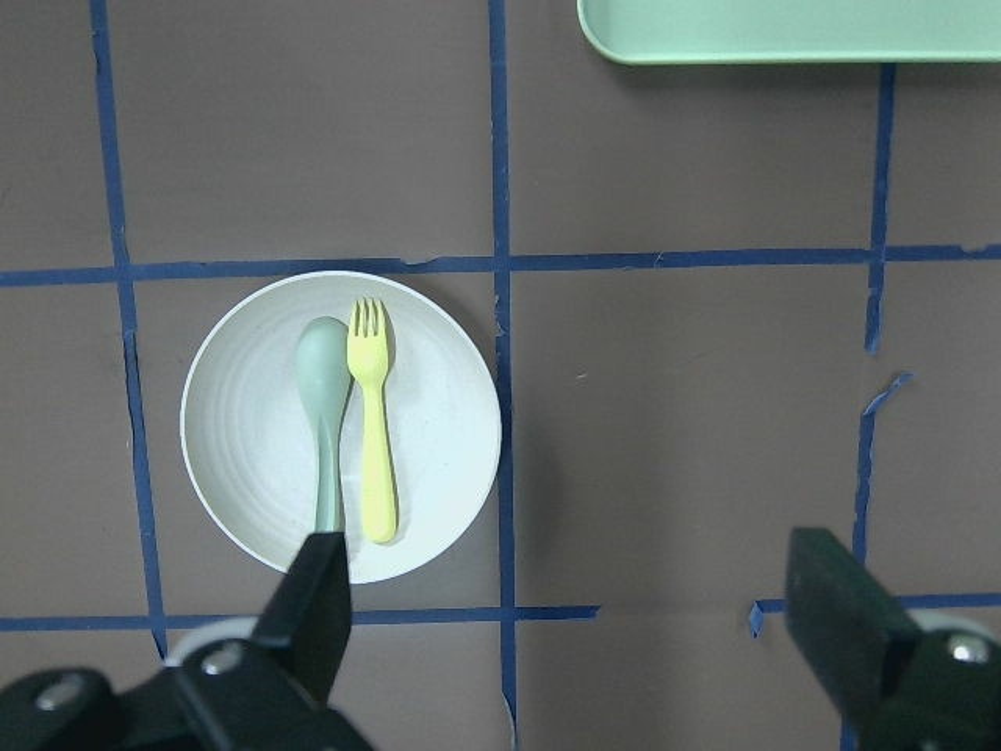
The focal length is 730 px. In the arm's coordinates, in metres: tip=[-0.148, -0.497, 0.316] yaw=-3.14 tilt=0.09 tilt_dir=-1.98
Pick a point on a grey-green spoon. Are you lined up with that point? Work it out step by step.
Grey-green spoon: at (321, 352)
Spot straight below the gripper: (525, 370)
Offset right in the image: about -0.127 m
Offset up in the image: about 0.015 m
Image right, in the arm's axes = (cos(yaw), sin(yaw)) = (cos(-3.14), sin(-3.14)) = (-1.000, -0.002)
Image up, in the arm's axes = (-sin(yaw), cos(yaw)) = (0.002, -1.000)
Move = offset right * image right + offset up * image up = -0.127 * (-1.000, -0.002) + 0.015 * (0.002, -1.000) = (0.127, -0.015) m
New position = tip + move = (-0.148, -0.497) + (0.127, -0.015) = (-0.021, -0.512) m
Distance to move = sqrt(0.127^2 + (-0.015)^2) = 0.128 m
Lined up (within 0.02 m)? 0.128 >= 0.02, so no
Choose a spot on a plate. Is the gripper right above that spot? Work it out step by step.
Plate: at (247, 449)
Spot straight below the gripper: (525, 370)
Offset right in the image: about -0.181 m
Offset up in the image: about -0.049 m
Image right, in the arm's axes = (cos(yaw), sin(yaw)) = (cos(-3.14), sin(-3.14)) = (-1.000, -0.002)
Image up, in the arm's axes = (-sin(yaw), cos(yaw)) = (0.002, -1.000)
Move = offset right * image right + offset up * image up = -0.181 * (-1.000, -0.002) + (-0.049) * (0.002, -1.000) = (0.181, 0.049) m
New position = tip + move = (-0.148, -0.497) + (0.181, 0.049) = (0.033, -0.448) m
Distance to move = sqrt(0.181^2 + 0.049^2) = 0.188 m
Lined up (within 0.02 m)? 0.188 >= 0.02, so no
